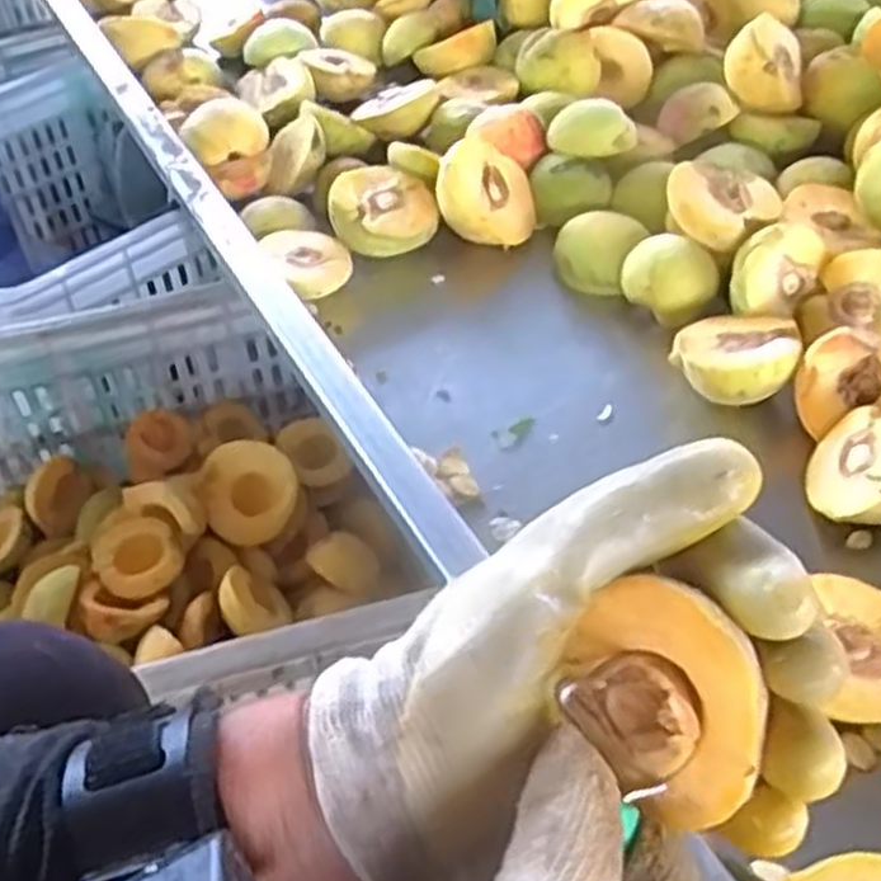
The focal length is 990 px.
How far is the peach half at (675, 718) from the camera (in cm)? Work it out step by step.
Edge pixels: (594, 595), (749, 800)
Real size ≈ 6.7 cm
Apparent size = √((749 - 594)² + (800 - 595)²) = 257 px
Depth = focal length · real size / apparent size = 990 · 6.7 / 257 = 25.8 cm
